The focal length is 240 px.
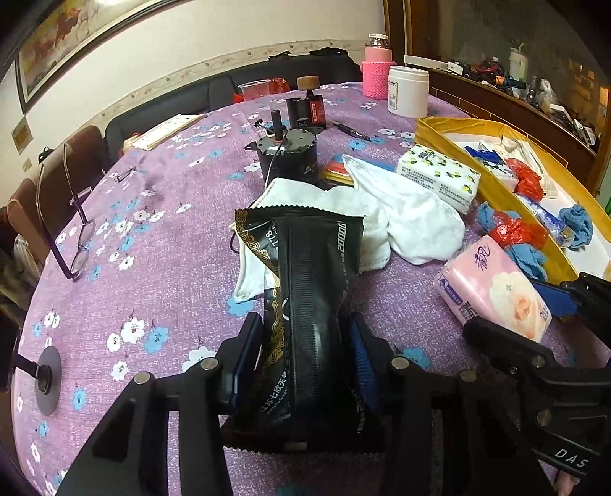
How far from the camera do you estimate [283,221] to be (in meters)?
0.12

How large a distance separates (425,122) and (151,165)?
0.48 meters

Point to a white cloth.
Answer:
(325, 206)

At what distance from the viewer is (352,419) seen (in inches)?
2.94

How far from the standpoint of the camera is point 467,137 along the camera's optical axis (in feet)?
0.93

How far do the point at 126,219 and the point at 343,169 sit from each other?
0.903 ft

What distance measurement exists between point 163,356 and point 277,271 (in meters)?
0.10

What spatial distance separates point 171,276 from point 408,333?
0.603 feet

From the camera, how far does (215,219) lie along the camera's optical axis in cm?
21.7

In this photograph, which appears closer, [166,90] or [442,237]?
[442,237]

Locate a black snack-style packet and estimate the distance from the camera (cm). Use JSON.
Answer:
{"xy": [313, 267], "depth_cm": 10.3}

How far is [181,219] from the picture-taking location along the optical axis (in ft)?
0.73

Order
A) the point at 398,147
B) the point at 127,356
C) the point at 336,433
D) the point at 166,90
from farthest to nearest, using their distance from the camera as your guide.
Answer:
the point at 166,90 → the point at 398,147 → the point at 127,356 → the point at 336,433

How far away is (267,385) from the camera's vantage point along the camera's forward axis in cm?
8.6

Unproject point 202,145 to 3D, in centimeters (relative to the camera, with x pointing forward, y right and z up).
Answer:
(37.1, -18.8, 20.6)

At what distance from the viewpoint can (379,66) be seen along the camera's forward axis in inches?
15.80

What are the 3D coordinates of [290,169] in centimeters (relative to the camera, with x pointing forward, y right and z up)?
(20.0, -1.2, 7.8)

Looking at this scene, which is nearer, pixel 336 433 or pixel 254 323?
pixel 336 433

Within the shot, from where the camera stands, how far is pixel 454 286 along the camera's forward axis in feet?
0.35
